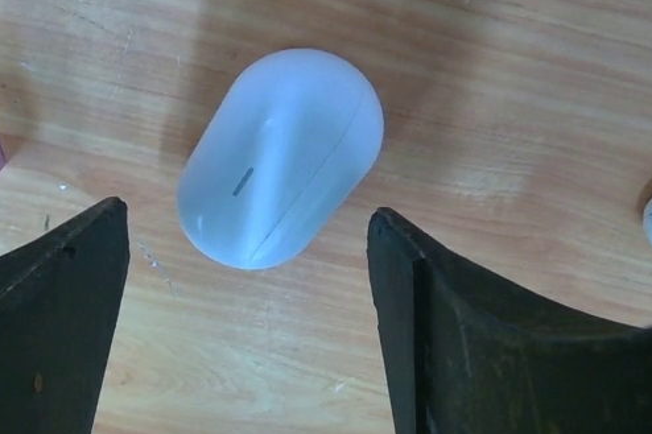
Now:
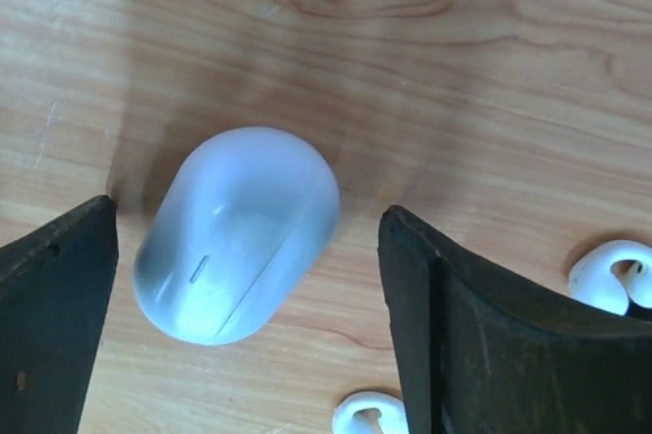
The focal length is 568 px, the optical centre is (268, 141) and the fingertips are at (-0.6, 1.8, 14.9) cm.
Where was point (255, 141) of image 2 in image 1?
[301, 63]
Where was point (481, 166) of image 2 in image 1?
[546, 90]
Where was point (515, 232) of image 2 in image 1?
[585, 164]
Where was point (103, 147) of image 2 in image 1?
[175, 75]
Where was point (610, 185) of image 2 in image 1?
out of view
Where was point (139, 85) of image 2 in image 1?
[209, 10]
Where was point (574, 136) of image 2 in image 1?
[645, 55]
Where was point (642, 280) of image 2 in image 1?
out of view
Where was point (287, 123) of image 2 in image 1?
[348, 45]
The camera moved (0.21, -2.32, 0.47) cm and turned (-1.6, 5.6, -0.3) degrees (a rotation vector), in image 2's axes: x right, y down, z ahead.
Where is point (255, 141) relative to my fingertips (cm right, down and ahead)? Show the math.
Match in image 1: (301, 63)
Lens distortion: small
With the camera's turn undone = (301, 63) rotated by (1.6, -5.6, 0.3) degrees = (246, 47)
Parallax in y = 47 − 141 = -94 px
Pixels from centre = 47 − 141 = -94 px
Depth = (focal length × move down − pixels from centre × move ahead) / parallax = (568 × (-2.32) − (-94) × 0.47) / (-94) = (-1317.76 − (-44.18)) / (-94) = -1273.58 / (-94) = 13.5 cm
Right of the camera = (x − centre x) × depth / focal length = (255 − 268) × 13.5 / 568 = -0.3 cm
Down from the camera = (y − centre y) × depth / focal length = (141 − 141) × 13.5 / 568 = 0.0 cm
From the fingertips = (right, down, depth) − fingertips = (-0.3, 0.0, 13.5) − (-0.6, 1.8, 14.9) = (0.3, -1.8, -1.4) cm
Between the fingers? no
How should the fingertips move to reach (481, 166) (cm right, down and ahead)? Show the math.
Match in image 1: (546, 90)
Lens distortion: small
With the camera's turn undone = (546, 90) rotated by (1.6, -5.6, 0.3) degrees = (481, 78)
Parallax in y = 78 − 166 = -88 px
Pixels from centre = 78 − 141 = -63 px
Depth = (focal length × move down − pixels from centre × move ahead) / parallax = (568 × (-2.32) − (-63) × 0.47) / (-88) = (-1317.76 − (-29.61)) / (-88) = -1288.15 / (-88) = 14.6 cm
Right of the camera = (x − centre x) × depth / focal length = (481 − 268) × 14.6 / 568 = 5.5 cm
Down from the camera = (y − centre y) × depth / focal length = (166 − 141) × 14.6 / 568 = 0.6 cm
From the fingertips = (right, down, depth) − fingertips = (5.5, 0.6, 14.6) − (-0.6, 1.8, 14.9) = (6.1, -1.2, -0.3) cm
Between the fingers? no
